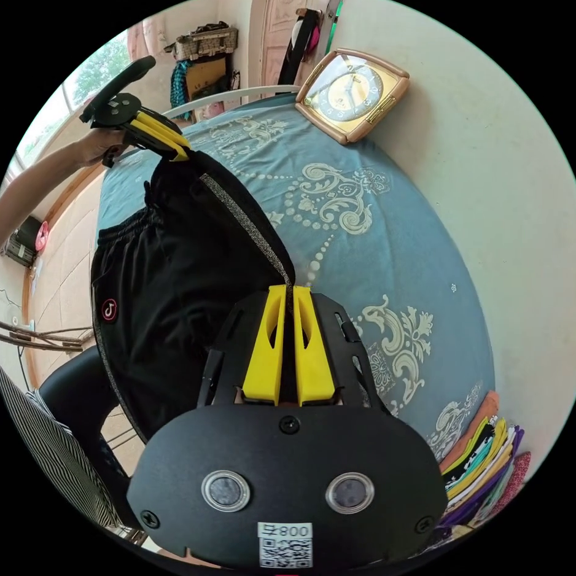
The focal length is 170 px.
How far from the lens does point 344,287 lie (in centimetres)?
29.6

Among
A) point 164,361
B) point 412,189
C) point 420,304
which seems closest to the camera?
point 164,361

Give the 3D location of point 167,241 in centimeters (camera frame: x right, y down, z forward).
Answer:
(-22.1, -8.7, 26.5)

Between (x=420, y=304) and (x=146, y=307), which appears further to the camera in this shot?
(x=420, y=304)

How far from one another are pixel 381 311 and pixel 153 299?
0.41m

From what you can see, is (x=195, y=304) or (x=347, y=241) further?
(x=347, y=241)

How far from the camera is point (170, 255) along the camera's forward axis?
26.3cm

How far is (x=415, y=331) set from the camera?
0.932 ft

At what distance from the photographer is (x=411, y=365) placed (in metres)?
0.27

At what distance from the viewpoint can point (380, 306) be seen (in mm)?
291

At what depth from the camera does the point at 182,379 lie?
8.68 inches

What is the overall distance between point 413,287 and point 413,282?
1.2 cm

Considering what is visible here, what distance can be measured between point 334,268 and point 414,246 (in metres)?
0.22

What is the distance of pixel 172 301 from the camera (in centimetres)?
24.4

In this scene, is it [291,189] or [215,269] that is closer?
[215,269]

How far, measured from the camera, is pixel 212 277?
261 millimetres

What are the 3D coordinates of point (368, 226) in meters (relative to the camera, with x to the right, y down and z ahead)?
(0.169, -0.132, 0.331)

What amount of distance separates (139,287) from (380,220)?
0.51 m

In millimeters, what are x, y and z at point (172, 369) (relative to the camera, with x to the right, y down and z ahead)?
(-186, 128, 221)

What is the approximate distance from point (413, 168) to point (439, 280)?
0.35 metres

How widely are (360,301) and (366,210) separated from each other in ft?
0.69

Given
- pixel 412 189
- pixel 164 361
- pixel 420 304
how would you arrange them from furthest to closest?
pixel 412 189, pixel 420 304, pixel 164 361

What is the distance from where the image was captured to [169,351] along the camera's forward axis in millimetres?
228
